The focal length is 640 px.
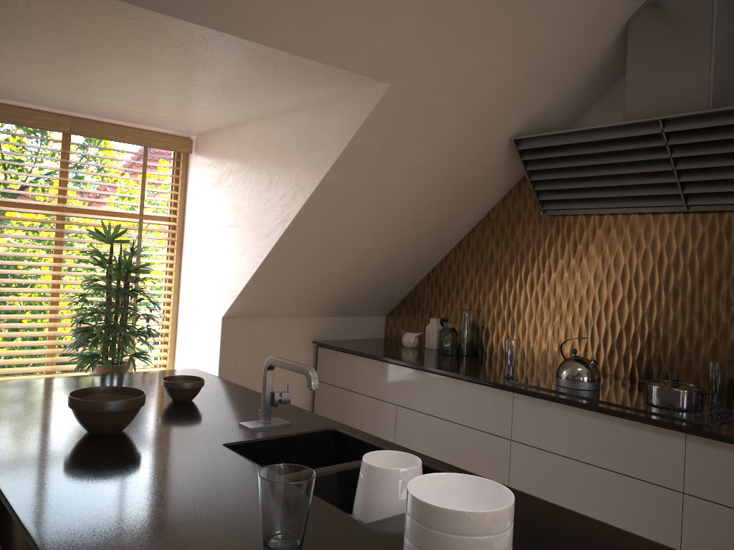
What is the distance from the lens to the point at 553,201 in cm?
338

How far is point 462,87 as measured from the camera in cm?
282

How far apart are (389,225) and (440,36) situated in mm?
1230

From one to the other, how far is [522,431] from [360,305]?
5.24 ft

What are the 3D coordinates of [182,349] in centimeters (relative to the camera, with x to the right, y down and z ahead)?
(-117, 64, 402)

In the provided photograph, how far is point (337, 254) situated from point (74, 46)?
170 centimetres

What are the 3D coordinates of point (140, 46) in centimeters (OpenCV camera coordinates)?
(-84, -74, 235)

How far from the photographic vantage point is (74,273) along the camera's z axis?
3.65 metres

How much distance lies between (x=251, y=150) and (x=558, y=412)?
6.77 feet

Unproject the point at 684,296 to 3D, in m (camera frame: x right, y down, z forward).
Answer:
(1.45, 0.22, 2.90)

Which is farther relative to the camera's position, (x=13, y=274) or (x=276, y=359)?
(x=13, y=274)

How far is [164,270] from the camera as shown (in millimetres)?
3984

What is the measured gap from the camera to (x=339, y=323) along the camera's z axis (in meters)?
4.19

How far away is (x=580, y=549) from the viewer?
122 cm

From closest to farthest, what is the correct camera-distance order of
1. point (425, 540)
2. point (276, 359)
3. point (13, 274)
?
1. point (425, 540)
2. point (276, 359)
3. point (13, 274)

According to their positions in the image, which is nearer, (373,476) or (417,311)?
(373,476)

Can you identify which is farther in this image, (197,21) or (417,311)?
(417,311)

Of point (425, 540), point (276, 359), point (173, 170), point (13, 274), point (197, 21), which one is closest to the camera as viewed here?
point (425, 540)

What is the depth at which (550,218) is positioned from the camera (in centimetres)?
347

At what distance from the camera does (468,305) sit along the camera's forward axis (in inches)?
153

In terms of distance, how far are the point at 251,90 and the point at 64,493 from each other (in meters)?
1.97

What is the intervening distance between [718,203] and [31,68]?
119 inches

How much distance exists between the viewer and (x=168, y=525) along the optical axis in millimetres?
1215
